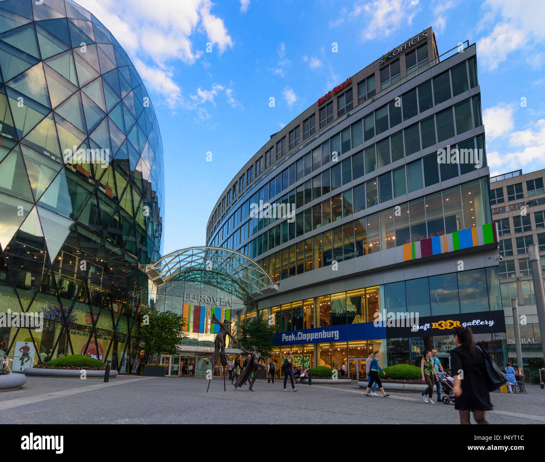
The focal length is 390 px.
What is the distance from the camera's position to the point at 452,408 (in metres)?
11.7

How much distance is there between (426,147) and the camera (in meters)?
28.9

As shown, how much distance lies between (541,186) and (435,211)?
35.7 meters

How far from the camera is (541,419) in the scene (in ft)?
30.6

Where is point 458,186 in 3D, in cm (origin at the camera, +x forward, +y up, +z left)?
(2667, 299, -1257)

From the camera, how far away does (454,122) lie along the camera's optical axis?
27641 mm

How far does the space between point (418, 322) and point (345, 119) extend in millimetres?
19478

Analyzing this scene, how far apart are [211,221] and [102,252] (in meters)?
50.2

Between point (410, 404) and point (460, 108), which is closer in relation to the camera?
point (410, 404)

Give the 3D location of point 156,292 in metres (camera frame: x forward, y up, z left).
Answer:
(43.31, -6.79, 12.78)

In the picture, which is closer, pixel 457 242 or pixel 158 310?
pixel 457 242

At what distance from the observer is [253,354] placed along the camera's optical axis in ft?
56.3

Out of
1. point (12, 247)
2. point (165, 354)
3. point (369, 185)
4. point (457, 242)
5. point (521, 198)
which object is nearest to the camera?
point (12, 247)

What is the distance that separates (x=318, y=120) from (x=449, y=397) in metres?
33.5

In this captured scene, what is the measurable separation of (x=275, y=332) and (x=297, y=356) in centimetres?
459

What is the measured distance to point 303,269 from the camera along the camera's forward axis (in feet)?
127

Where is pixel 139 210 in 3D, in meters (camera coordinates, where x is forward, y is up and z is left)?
(35.44, 1.86, 11.96)

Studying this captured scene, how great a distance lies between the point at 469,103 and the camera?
88.9 feet

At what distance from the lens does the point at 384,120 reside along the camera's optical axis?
32938 mm

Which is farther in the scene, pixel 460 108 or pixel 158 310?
pixel 158 310

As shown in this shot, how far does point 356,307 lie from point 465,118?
16217 millimetres

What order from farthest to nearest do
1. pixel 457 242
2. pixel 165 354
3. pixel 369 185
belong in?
pixel 165 354
pixel 369 185
pixel 457 242

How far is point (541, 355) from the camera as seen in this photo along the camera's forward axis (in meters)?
45.6
